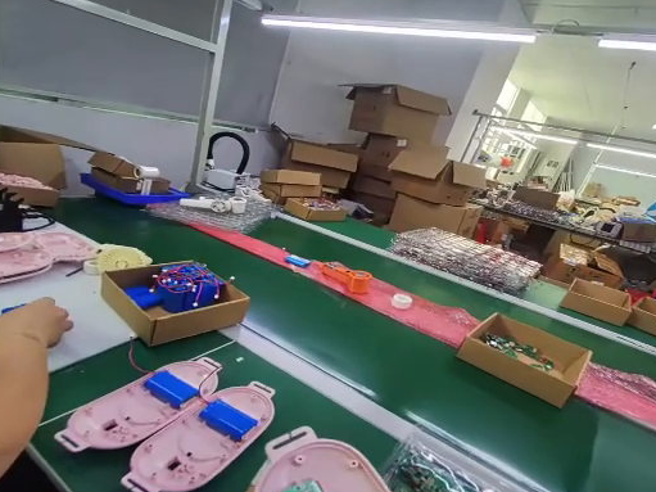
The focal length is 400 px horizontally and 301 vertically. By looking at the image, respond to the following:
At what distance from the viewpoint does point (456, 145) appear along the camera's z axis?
3.651m

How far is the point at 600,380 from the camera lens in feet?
2.707

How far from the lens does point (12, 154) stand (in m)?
1.508

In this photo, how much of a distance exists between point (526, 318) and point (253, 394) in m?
1.062

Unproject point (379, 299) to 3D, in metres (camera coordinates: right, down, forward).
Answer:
(0.135, 0.170, 1.000)

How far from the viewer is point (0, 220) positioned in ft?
3.341

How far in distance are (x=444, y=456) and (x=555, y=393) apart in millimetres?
312

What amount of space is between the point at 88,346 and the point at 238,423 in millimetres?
290

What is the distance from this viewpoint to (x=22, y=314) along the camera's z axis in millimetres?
561

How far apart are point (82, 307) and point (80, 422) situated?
317 millimetres

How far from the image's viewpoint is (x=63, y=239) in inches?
40.37

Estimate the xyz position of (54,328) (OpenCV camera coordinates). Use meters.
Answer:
(-0.357, 0.142, 0.584)

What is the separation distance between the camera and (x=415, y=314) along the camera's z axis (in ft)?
3.164

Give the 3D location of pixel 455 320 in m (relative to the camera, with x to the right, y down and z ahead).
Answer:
(0.312, 0.233, 0.960)

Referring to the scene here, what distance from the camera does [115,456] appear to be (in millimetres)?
503

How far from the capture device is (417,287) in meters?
1.573
